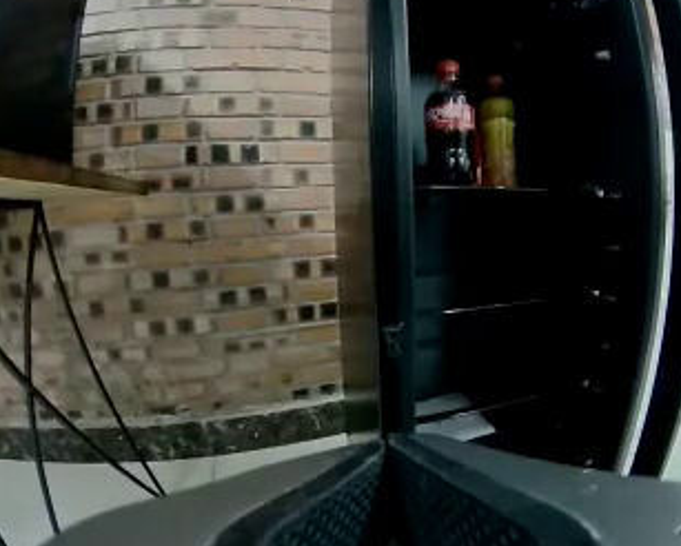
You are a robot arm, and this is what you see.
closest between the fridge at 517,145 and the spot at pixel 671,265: The spot at pixel 671,265.
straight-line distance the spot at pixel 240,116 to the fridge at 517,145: 640 mm.
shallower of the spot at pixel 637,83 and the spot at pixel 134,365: The spot at pixel 637,83.
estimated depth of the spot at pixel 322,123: 822 mm.
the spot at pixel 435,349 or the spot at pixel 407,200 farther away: The spot at pixel 435,349.
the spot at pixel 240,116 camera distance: 778 mm.
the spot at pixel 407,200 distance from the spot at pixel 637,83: 358 mm.
